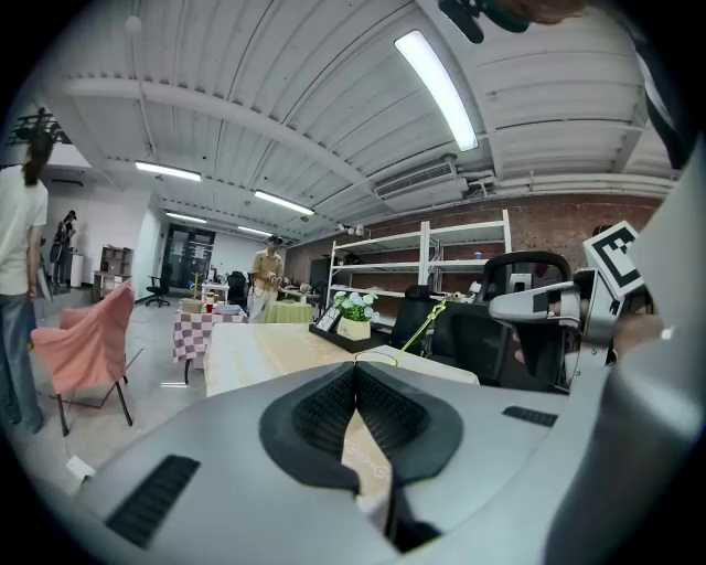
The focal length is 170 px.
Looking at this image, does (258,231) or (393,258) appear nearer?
(393,258)

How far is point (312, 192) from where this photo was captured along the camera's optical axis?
119.84 inches

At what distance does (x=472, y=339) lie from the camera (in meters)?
0.50

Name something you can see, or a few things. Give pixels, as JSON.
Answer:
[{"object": "star stick", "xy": [431, 317]}]

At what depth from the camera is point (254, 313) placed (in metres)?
2.18

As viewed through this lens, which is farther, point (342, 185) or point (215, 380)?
point (342, 185)

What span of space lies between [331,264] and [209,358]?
3.01 m

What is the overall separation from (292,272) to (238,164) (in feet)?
11.74

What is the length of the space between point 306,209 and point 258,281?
66.22 inches

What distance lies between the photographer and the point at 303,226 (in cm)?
474.3

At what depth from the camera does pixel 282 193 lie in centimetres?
311.4

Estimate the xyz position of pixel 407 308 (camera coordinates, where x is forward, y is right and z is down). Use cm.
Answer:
(176.0, 59.3, 28.4)

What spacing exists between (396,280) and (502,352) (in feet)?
8.12

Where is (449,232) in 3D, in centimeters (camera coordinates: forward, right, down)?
(183.8, 117.9, -61.6)

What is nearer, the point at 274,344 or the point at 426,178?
the point at 274,344

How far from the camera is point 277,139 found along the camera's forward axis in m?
1.53

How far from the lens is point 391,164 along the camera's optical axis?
2108 mm

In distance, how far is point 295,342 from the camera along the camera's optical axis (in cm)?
56.6
